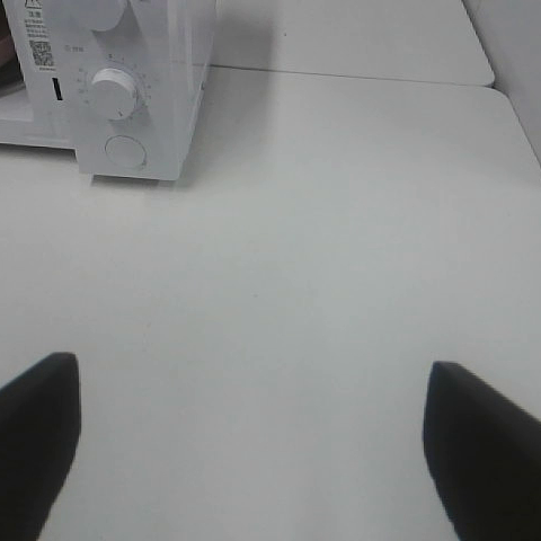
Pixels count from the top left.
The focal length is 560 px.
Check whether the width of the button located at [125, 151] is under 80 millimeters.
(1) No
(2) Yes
2

